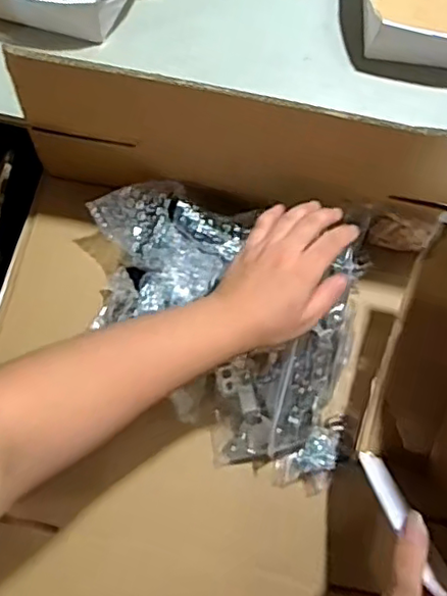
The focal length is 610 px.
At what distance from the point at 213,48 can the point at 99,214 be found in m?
0.232

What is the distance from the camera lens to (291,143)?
685 millimetres

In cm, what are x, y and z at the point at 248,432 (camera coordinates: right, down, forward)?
(2.4, 12.1, 65.8)

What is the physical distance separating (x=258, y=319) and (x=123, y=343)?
11.6 cm

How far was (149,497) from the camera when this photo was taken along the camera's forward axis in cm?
66.6

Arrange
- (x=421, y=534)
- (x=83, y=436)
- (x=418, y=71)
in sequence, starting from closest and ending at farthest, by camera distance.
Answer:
(x=83, y=436) → (x=421, y=534) → (x=418, y=71)

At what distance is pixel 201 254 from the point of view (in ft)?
2.096

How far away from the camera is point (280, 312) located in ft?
1.698

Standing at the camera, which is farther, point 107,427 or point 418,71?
point 418,71

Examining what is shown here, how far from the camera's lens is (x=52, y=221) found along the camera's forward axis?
0.698 meters

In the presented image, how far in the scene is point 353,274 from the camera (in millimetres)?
663

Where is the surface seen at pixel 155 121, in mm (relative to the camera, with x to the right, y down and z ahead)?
(-77, -200, 659)

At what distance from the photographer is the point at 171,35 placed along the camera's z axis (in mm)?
647

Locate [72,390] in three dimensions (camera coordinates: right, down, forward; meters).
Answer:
(-0.096, 0.053, 0.417)

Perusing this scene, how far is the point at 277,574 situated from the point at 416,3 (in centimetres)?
62.9

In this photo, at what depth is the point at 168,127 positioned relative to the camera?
0.667 metres

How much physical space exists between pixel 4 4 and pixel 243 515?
585 millimetres

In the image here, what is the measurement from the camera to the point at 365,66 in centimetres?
64.5

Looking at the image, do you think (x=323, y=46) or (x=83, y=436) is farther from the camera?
(x=323, y=46)

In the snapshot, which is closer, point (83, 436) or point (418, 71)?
point (83, 436)

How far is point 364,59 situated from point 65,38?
35.0cm

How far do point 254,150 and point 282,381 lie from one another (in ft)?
0.841

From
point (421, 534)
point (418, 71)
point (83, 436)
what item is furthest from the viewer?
point (418, 71)
